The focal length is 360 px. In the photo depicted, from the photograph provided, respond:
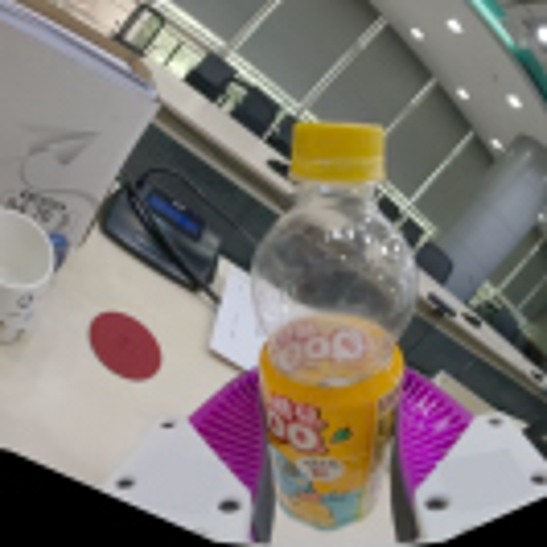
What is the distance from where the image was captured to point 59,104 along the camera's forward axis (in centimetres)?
27.5

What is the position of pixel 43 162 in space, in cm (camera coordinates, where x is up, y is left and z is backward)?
(10.5, 25.1, -30.9)

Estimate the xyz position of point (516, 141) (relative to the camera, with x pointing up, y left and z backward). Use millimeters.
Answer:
(1785, -3356, -3940)

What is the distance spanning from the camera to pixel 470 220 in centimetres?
418.8

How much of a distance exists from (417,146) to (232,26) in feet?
11.885

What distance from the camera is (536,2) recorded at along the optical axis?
1.534 metres

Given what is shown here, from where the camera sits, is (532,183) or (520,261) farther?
(520,261)

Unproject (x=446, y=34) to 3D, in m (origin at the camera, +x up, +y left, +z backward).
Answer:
(2.845, -1.996, -3.242)

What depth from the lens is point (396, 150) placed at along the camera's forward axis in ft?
18.004

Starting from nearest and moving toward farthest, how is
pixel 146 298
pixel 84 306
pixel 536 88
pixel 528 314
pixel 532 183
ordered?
pixel 84 306 < pixel 146 298 < pixel 536 88 < pixel 532 183 < pixel 528 314

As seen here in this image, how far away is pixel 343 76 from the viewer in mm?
4627

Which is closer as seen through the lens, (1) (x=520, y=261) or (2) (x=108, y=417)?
(2) (x=108, y=417)

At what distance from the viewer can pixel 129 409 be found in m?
0.314

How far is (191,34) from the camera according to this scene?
12.834 ft

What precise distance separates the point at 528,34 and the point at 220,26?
3750mm

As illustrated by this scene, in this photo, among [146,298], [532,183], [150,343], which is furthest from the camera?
[532,183]

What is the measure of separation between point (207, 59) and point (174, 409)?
14.815ft

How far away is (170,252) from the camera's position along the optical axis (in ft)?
1.754

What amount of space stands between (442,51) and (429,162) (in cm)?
231.4

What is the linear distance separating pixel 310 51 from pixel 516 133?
3233 mm

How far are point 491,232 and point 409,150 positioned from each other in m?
2.248

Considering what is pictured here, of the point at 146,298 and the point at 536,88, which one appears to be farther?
the point at 536,88

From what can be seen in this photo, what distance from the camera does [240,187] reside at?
5.498ft
